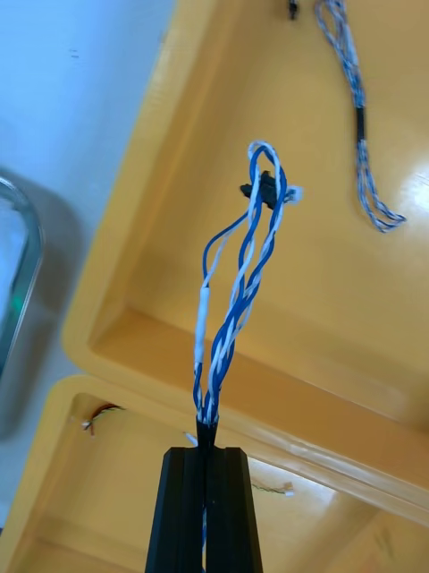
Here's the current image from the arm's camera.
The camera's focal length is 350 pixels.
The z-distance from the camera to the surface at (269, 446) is 0.24 m.
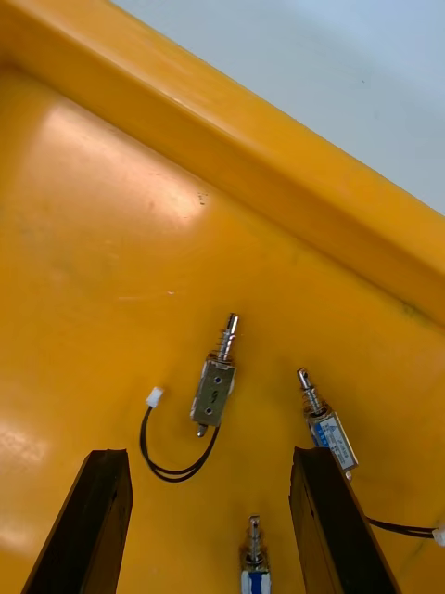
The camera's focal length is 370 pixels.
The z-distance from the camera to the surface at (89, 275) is 0.18 m.
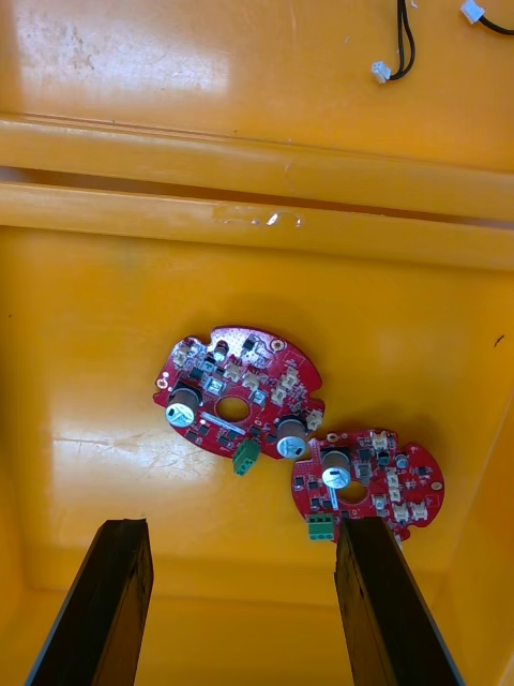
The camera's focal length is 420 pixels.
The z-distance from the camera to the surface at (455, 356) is 0.24 m.
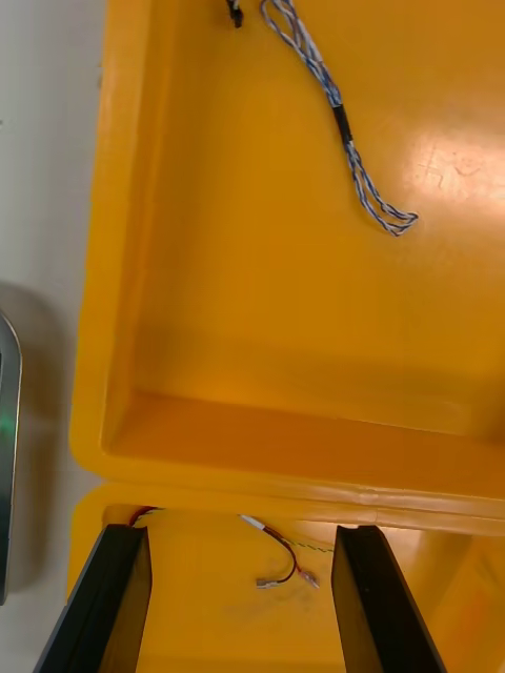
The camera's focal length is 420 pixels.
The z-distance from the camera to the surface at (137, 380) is 0.27 m.
